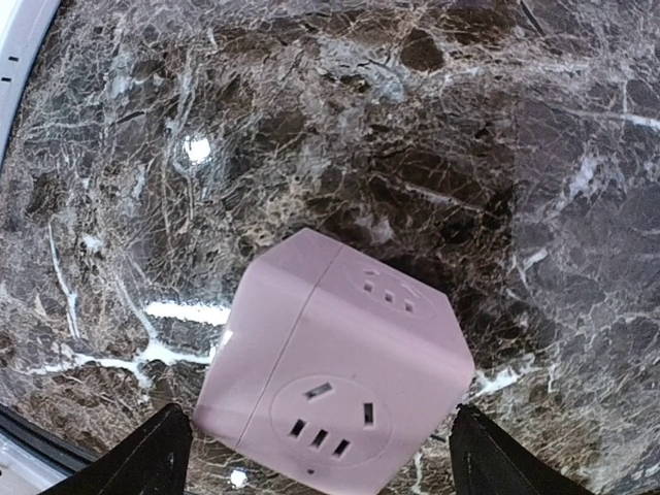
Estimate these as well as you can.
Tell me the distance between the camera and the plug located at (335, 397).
3.1 inches

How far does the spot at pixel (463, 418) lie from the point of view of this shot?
3.4 inches

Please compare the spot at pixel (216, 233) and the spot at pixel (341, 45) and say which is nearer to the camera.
The spot at pixel (341, 45)

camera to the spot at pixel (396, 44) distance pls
4.4 inches

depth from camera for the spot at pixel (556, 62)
4.0 inches

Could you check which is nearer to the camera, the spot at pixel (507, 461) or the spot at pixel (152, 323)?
The spot at pixel (507, 461)

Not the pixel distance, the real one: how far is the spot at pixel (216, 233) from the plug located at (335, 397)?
3.5 inches

